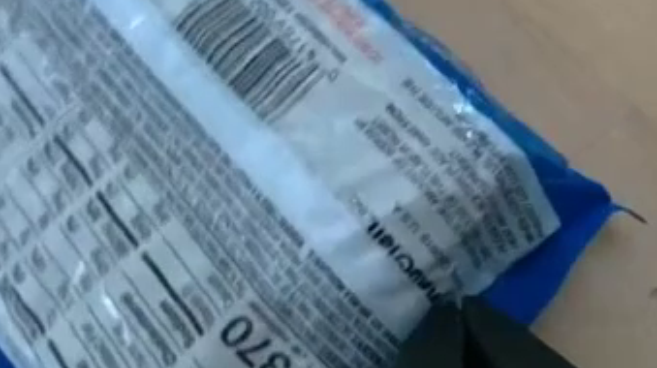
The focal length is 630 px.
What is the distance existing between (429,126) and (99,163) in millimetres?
57

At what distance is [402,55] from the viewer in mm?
106

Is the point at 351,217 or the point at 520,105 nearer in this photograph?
the point at 351,217

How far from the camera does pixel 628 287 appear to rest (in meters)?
0.112

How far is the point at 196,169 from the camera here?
0.106 meters

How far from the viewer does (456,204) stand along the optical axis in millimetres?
96

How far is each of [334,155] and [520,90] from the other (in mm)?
50

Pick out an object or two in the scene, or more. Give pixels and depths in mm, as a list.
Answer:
- blue soy-sauce ramen packet (216, 204): 103 mm

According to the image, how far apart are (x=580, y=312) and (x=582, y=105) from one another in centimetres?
4.2

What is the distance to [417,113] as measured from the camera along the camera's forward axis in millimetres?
101

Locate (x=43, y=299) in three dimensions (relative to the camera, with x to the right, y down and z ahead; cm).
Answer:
(-4.6, 1.9, 10.8)

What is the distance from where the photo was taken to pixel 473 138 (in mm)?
98

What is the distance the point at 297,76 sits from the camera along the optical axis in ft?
0.356

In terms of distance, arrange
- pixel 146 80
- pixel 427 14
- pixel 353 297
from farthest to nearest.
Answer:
pixel 427 14
pixel 146 80
pixel 353 297

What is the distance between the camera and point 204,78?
0.112 m

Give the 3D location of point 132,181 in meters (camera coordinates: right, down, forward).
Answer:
(-0.032, 0.000, 0.110)

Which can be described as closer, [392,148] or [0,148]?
[392,148]
